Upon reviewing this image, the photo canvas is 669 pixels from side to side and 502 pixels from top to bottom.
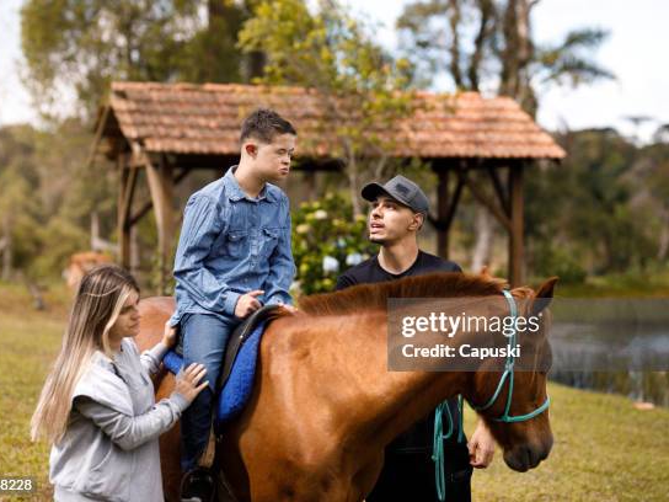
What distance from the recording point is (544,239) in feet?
86.5

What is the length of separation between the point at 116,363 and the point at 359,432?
2.88ft

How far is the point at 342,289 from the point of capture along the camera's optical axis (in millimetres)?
3329

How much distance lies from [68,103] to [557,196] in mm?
15281

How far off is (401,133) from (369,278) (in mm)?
10282

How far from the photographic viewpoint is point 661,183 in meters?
35.4

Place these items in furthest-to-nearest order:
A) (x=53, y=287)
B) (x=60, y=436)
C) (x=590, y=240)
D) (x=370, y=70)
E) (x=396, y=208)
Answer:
1. (x=590, y=240)
2. (x=53, y=287)
3. (x=370, y=70)
4. (x=396, y=208)
5. (x=60, y=436)

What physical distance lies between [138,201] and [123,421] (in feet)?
81.5

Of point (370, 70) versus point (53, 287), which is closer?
point (370, 70)

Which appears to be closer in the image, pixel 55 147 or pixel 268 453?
pixel 268 453

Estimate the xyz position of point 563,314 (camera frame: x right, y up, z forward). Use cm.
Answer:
(161, -44, 590)

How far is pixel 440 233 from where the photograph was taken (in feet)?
50.3

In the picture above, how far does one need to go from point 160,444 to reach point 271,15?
1061cm

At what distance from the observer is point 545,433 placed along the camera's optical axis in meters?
2.91

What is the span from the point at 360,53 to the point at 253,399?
10121mm

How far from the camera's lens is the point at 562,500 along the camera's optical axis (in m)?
5.71

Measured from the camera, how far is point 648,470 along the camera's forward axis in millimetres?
6536

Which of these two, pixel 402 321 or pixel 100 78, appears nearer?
pixel 402 321

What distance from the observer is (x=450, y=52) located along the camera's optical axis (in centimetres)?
2676

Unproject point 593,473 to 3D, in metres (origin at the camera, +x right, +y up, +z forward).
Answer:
(1.98, -1.70, 6.43)

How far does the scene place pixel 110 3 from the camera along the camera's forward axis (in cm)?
2241

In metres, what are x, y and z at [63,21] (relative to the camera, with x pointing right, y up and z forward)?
(-7.24, 6.13, 22.24)

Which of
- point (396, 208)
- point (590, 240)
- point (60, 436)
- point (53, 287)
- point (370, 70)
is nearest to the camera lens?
point (60, 436)
